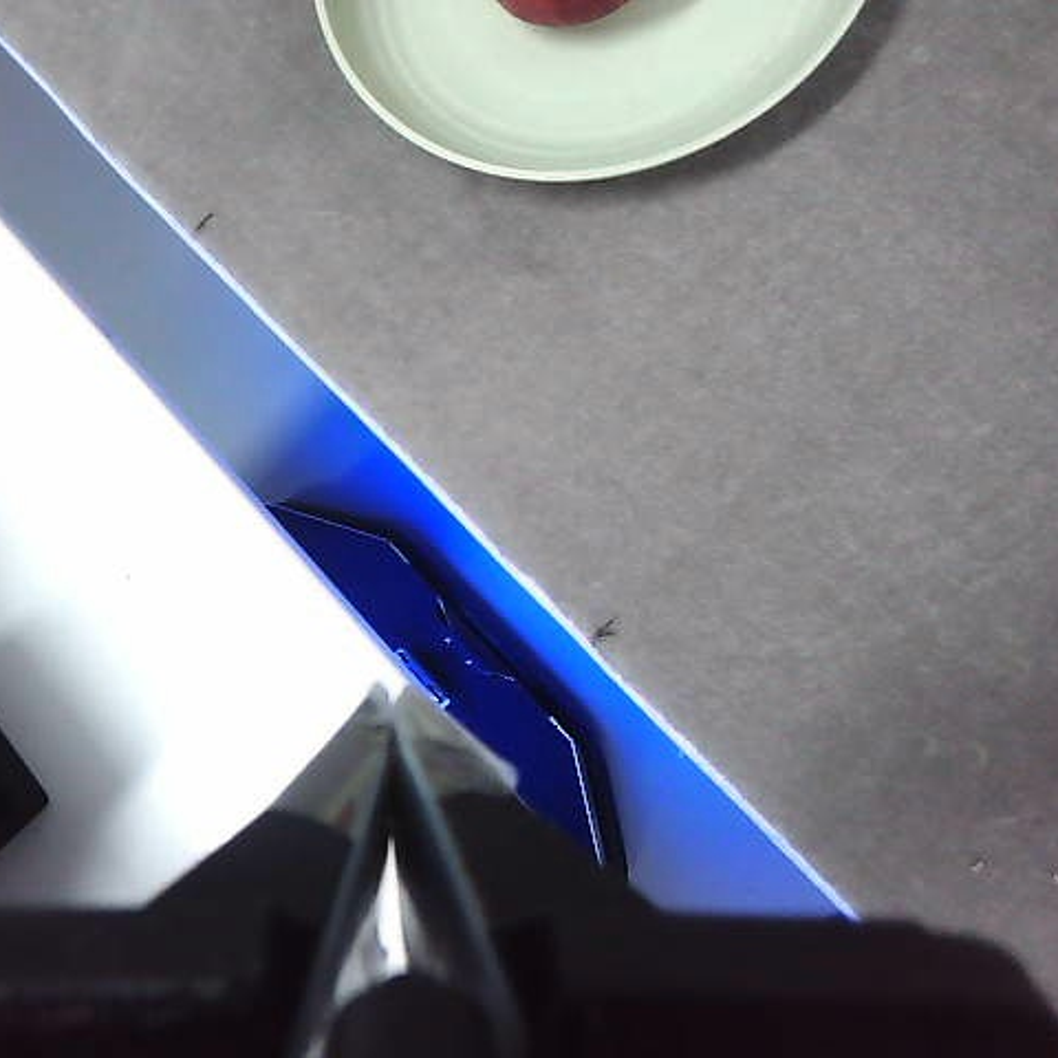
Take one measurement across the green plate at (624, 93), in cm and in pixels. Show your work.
Physical size ≈ 15.0 cm
Edges: (355, 90), (792, 90)
Size in pixels = 792 − 355 = 437 px
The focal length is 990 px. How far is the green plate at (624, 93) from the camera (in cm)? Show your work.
Depth = focal length × physical size ÷ size in pixels = 990 × 15.0 ÷ 437 = 34.0 cm
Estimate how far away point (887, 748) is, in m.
0.30
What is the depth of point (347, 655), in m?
0.34
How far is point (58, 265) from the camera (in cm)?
41.1
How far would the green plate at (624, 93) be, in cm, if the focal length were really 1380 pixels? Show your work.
Depth = focal length × physical size ÷ size in pixels = 1380 × 15.0 ÷ 437 = 47.4 cm
